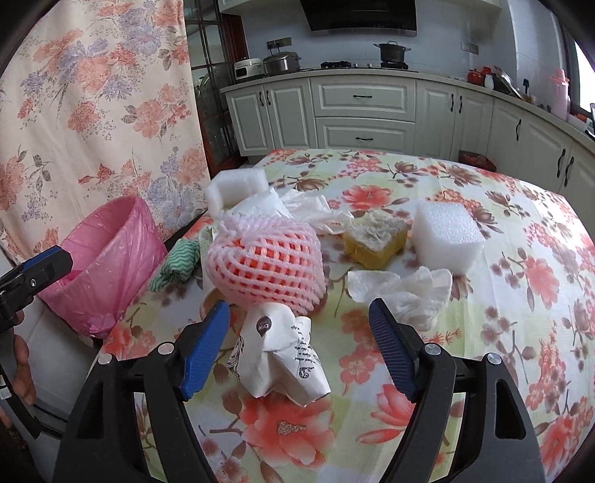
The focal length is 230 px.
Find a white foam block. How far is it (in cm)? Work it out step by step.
Location: (230, 187)
Edges: (205, 200), (264, 170)
Size in the image = √((264 − 205)² + (200 − 170)²) = 66 px
Actual size ≈ 10.1 cm
Depth = focal length × actual size ÷ size in the image = 230 × 10.1 ÷ 66 = 35.2 cm
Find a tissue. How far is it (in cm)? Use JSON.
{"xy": [273, 356], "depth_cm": 13.7}
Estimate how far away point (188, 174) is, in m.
0.64
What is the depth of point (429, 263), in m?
0.20
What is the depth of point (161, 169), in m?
0.54
